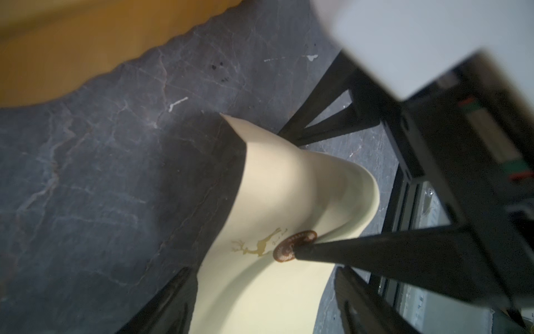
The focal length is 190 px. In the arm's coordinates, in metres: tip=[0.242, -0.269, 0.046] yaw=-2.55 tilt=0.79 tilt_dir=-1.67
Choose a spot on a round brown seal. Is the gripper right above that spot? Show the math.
Round brown seal: at (288, 245)
Where the gripper would land: (235, 252)
Offset right in the picture ≈ 0.029 m
Offset up in the picture ≈ 0.005 m
Picture right, in the arm's axes = (cos(yaw), sin(yaw)) = (cos(-2.55), sin(-2.55)) = (-0.830, -0.558)
Picture up, in the arm's axes = (-sin(yaw), cos(yaw)) = (0.558, -0.830)
Move = offset right × picture right + offset up × picture up = 0.029 × (-0.830, -0.558) + 0.005 × (0.558, -0.830) = (-0.021, -0.020) m
Target = tip + move = (0.242, -0.269) + (-0.021, -0.020) = (0.221, -0.289) m
Distance to move = √((-0.021)² + (-0.020)²) = 0.029 m
Lined up (within 0.02 m)? 0.029 ≥ 0.02, so no
